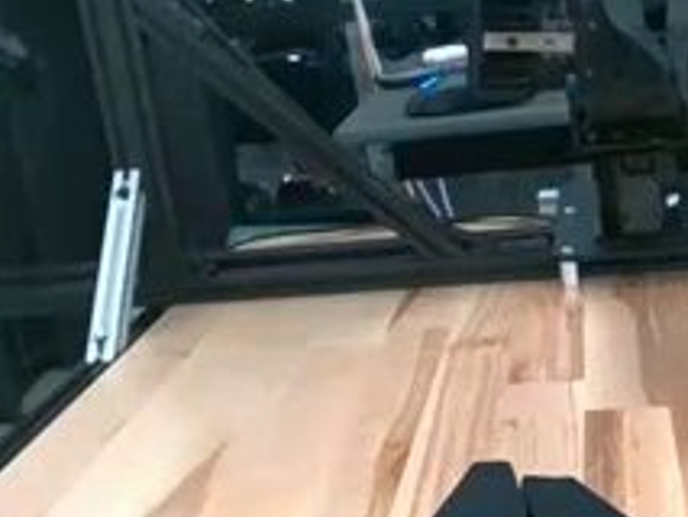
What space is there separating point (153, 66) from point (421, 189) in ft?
1.25

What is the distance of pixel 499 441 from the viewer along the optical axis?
51.7cm

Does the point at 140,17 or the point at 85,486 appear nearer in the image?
the point at 85,486

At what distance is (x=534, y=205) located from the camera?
89.6 centimetres

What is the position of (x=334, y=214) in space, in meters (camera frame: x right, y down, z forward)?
(-0.006, -0.036, 0.894)

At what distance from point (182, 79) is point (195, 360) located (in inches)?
8.48

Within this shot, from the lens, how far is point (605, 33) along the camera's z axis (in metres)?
0.54

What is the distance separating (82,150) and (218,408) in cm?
34.2

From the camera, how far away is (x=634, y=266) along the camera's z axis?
0.74 m

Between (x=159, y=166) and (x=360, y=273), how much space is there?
6.51 inches

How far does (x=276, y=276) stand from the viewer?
80.5cm

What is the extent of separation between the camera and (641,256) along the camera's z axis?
0.72 m

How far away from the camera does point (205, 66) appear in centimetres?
75.1

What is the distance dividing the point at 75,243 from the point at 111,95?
7.09 inches

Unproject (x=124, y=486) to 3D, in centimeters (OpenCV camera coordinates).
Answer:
(-11.0, 11.6, 53.7)

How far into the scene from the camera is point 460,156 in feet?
3.51

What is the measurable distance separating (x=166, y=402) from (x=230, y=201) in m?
0.25

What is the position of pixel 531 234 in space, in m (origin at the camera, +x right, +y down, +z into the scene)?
(0.144, -0.018, 0.790)

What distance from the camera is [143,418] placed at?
24.24 inches
